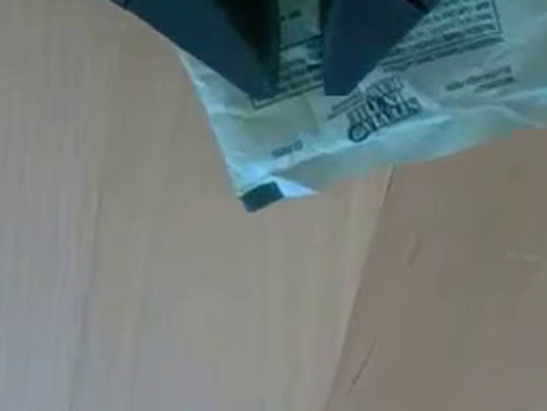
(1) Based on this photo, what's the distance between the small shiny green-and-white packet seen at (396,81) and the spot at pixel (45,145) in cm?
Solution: 5.7 cm
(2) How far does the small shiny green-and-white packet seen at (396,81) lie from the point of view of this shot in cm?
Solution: 10.0 cm
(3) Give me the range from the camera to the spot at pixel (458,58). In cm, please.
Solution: 9.7 cm
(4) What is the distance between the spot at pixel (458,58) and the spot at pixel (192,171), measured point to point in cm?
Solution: 4.6 cm
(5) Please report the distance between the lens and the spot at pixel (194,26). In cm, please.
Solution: 8.1 cm
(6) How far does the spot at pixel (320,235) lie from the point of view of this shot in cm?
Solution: 11.7 cm
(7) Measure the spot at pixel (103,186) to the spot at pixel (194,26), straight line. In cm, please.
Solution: 4.4 cm
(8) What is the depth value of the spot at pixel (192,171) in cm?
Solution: 11.5 cm
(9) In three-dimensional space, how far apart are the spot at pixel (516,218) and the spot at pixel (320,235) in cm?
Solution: 3.3 cm
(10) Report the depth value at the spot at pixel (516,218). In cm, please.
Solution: 11.2 cm
